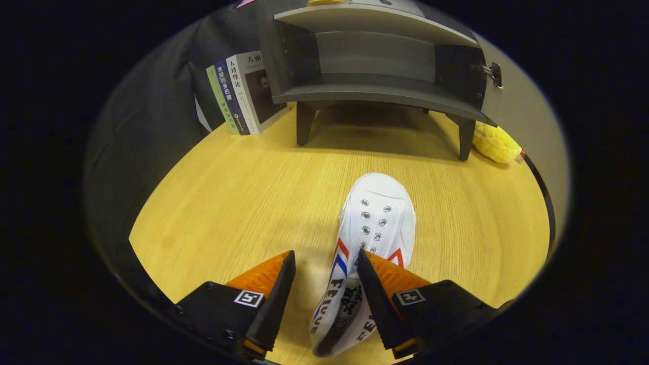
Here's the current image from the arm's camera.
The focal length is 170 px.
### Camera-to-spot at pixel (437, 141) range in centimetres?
29

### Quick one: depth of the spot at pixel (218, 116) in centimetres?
61

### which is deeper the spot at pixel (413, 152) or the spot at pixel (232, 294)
spot at pixel (413, 152)

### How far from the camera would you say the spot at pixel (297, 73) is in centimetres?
23

